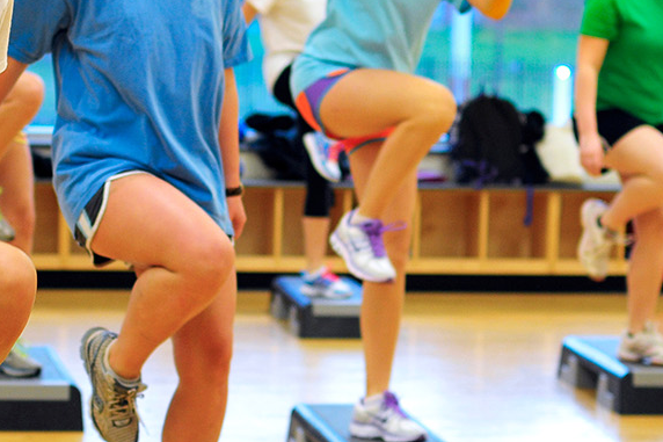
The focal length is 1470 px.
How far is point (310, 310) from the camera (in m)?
6.066
